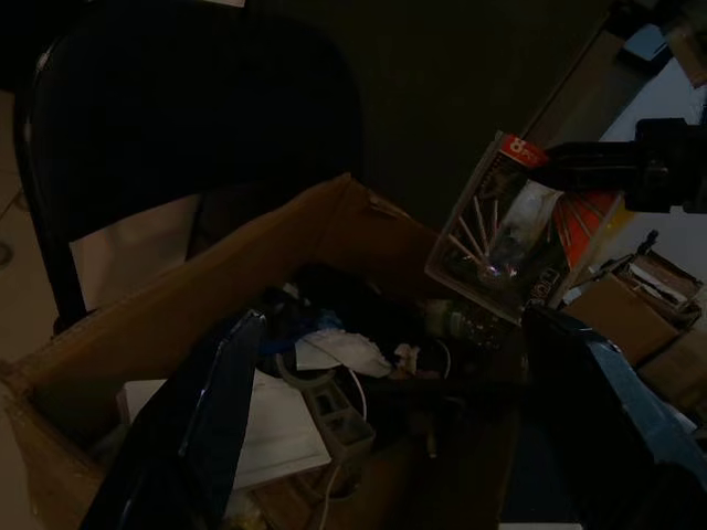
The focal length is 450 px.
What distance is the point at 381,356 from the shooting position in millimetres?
512

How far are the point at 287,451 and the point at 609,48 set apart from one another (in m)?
0.721

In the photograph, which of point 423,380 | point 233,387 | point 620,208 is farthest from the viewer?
point 423,380

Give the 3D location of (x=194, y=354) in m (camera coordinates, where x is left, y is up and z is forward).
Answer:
(0.030, -0.017, 0.082)

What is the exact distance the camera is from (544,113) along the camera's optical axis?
0.736 meters

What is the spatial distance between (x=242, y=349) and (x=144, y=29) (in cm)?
40.3

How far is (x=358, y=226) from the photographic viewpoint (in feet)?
2.035

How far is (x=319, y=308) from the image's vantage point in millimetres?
561

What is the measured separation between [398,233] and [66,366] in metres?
0.414

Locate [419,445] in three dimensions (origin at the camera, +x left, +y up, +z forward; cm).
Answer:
(-7.2, -21.4, 51.5)

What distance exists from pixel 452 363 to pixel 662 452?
503 millimetres

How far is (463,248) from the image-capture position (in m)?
0.402

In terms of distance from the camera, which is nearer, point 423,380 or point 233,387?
point 233,387

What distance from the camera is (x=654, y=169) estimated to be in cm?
31.1

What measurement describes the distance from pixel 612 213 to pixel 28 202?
463mm

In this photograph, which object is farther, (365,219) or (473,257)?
(365,219)

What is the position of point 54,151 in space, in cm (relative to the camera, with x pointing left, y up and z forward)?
(23.9, 8.6, 35.0)

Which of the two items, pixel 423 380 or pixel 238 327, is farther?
pixel 423 380

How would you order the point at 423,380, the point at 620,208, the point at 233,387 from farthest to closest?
1. the point at 423,380
2. the point at 620,208
3. the point at 233,387

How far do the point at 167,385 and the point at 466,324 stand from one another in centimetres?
52.8

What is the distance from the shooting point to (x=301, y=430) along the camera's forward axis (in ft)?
1.389

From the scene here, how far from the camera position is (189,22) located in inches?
16.59

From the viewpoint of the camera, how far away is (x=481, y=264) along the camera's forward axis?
39.8cm
